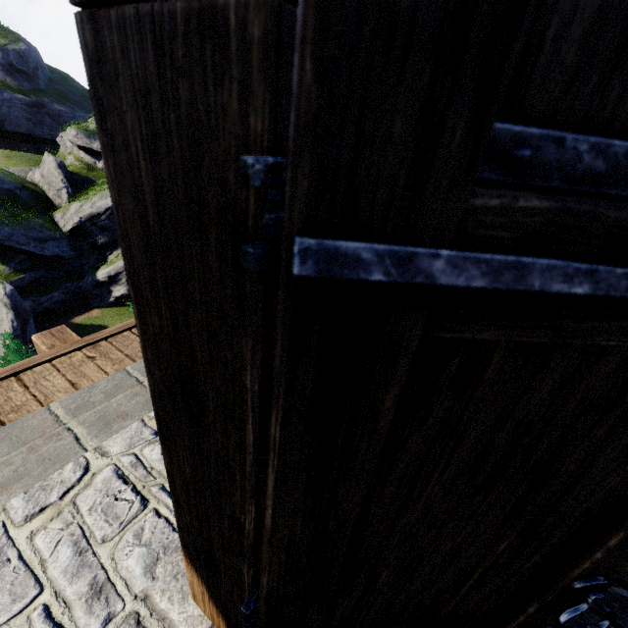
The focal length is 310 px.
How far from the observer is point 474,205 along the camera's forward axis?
26cm

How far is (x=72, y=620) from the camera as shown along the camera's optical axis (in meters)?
1.33

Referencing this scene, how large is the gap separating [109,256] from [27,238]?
6.45m

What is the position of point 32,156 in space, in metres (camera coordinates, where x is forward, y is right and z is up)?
(41.03, -36.74, 20.58)

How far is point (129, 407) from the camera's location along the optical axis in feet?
7.48

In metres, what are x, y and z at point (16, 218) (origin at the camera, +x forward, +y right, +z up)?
(29.08, -27.58, 8.86)

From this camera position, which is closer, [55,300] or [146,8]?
[146,8]

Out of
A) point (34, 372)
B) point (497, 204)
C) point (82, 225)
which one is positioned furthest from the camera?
point (82, 225)

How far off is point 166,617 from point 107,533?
0.52m

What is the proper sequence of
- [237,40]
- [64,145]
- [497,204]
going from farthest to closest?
[64,145] → [237,40] → [497,204]

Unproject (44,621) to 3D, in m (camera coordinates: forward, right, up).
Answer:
(1.31, -1.13, -1.29)

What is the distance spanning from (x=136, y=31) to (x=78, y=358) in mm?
3105

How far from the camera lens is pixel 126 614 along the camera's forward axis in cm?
136

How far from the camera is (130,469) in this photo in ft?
6.24

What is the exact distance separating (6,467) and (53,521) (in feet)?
1.68

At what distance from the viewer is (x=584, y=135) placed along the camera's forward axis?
26 centimetres

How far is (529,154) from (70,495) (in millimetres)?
2416

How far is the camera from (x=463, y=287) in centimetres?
28

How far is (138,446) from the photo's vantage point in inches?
80.1

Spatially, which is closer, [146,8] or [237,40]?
[237,40]

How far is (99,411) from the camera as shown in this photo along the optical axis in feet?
7.29

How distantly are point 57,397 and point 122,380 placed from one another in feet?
1.46

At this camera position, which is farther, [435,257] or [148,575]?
[148,575]
